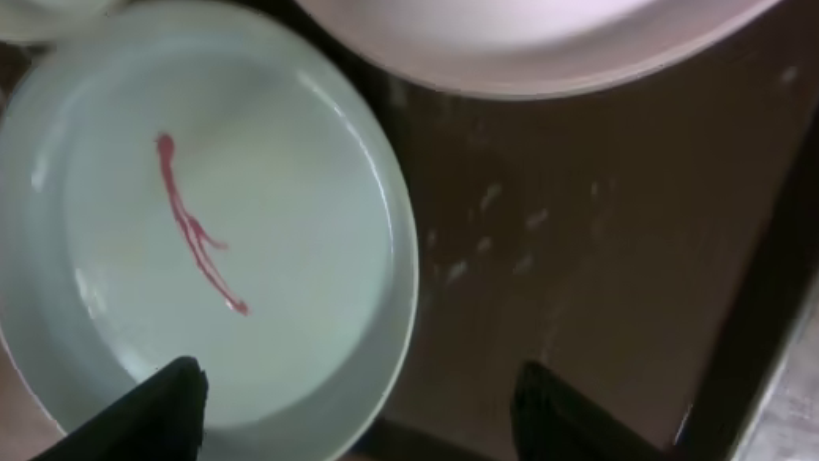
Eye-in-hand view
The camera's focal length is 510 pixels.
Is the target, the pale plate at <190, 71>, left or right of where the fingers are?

left

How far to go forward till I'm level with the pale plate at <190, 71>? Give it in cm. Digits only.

13.1

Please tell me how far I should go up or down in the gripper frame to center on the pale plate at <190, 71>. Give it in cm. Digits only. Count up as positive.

3.3

